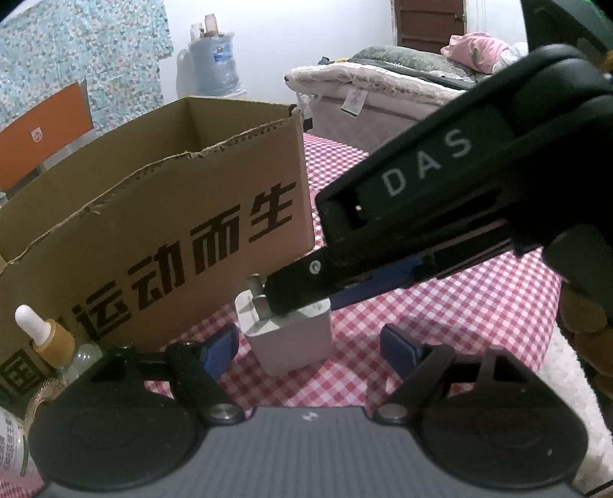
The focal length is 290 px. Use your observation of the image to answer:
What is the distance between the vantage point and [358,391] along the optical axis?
14.6 cm

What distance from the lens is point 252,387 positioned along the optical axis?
15.3 centimetres

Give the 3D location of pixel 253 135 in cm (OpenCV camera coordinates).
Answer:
(-2.8, -6.9, 14.0)

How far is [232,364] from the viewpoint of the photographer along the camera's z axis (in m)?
0.164

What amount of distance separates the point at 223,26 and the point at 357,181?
1.991 metres

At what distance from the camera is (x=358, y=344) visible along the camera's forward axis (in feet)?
0.548

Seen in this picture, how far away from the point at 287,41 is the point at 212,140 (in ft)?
6.456

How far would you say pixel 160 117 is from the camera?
269 mm

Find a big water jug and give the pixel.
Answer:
(214, 65)

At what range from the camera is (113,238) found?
0.387 feet

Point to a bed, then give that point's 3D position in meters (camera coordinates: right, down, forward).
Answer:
(384, 87), at (0.154, -0.358, 0.491)

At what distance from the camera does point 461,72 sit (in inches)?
27.30

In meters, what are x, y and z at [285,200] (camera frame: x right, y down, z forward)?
(-0.014, -0.041, 0.181)

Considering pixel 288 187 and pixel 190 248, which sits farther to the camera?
pixel 288 187

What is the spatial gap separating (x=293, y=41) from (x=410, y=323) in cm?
220.2

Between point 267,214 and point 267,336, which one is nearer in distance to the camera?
point 267,336

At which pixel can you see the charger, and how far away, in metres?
(291, 339), 0.130 metres

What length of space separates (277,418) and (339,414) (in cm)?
1.5

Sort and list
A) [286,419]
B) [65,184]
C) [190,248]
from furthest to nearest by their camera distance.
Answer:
[65,184] > [190,248] > [286,419]

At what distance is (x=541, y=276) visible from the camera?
0.183 meters
